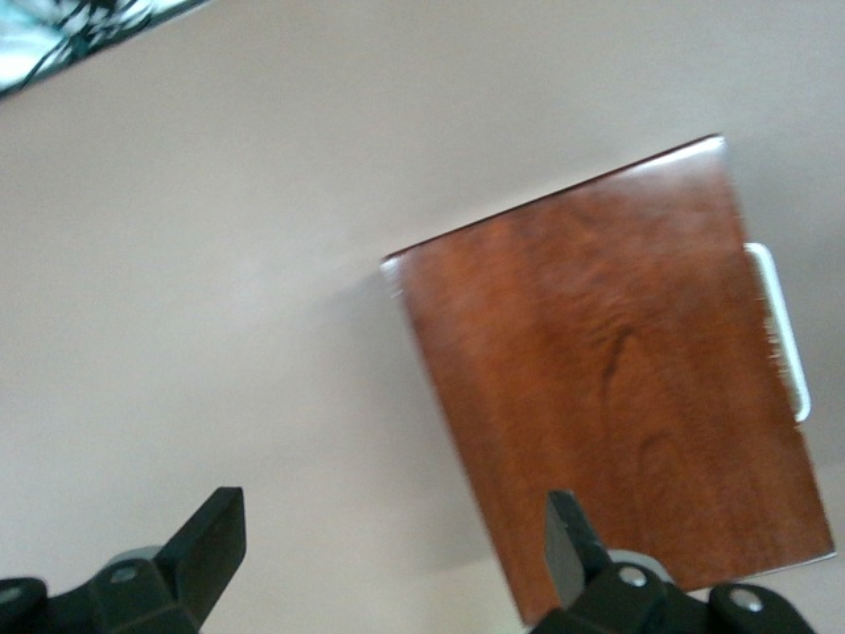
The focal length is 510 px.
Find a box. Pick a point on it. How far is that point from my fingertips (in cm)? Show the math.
Where the fingertips would meet: pixel (394, 516), depth ≈ 16.4 cm
Box: pixel (608, 396), depth ≈ 39.6 cm
Forward = object depth - fingertip depth = 39.6 - 16.4 = 23.2 cm
Right of the fingertips ≈ 15.1 cm
Down from the fingertips ≈ -0.5 cm
Straight-line distance = √(forward² + right² + down²) = √(23.2² + 15.1² + (-0.5)²) = 27.7 cm
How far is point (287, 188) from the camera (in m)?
0.614
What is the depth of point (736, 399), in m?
0.384
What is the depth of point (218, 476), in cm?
69.3
